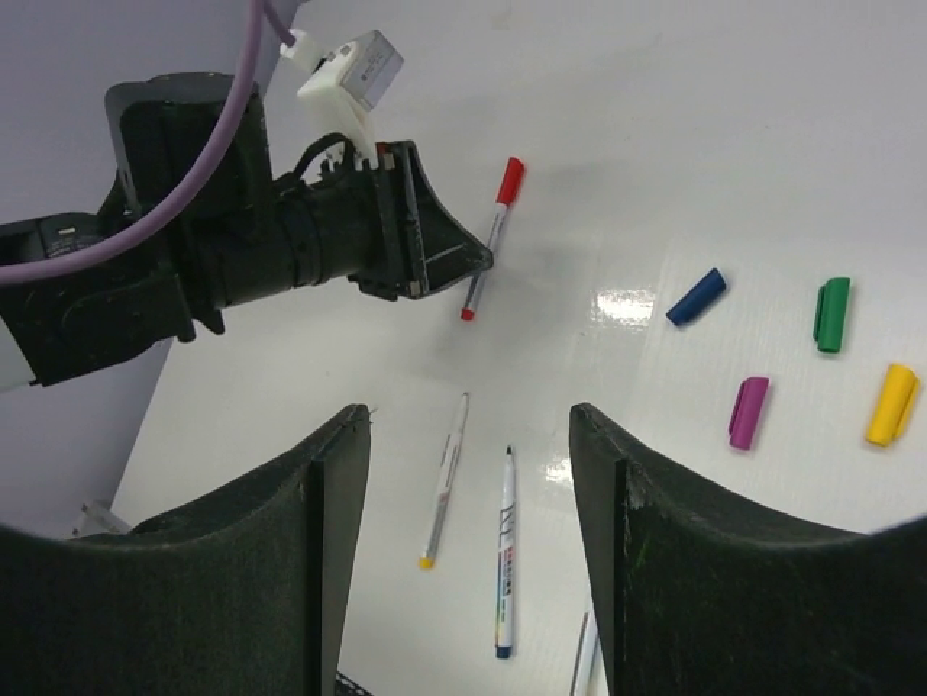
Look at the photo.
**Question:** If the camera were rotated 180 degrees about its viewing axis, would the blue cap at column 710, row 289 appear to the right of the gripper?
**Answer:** no

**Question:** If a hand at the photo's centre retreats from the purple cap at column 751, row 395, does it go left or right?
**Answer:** left

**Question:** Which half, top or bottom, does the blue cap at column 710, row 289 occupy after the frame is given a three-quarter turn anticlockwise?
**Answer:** bottom

